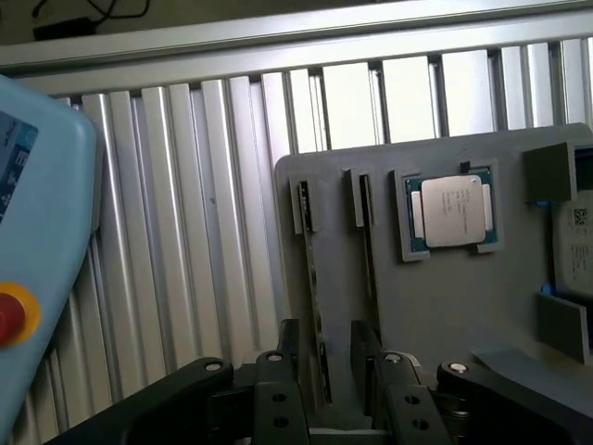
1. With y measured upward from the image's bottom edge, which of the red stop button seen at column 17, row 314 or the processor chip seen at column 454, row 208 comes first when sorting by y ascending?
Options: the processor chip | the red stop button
the red stop button
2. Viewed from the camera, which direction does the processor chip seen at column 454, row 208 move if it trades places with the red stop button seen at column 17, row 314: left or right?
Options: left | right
left
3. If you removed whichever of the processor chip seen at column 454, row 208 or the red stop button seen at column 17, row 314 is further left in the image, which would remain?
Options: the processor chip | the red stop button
the processor chip
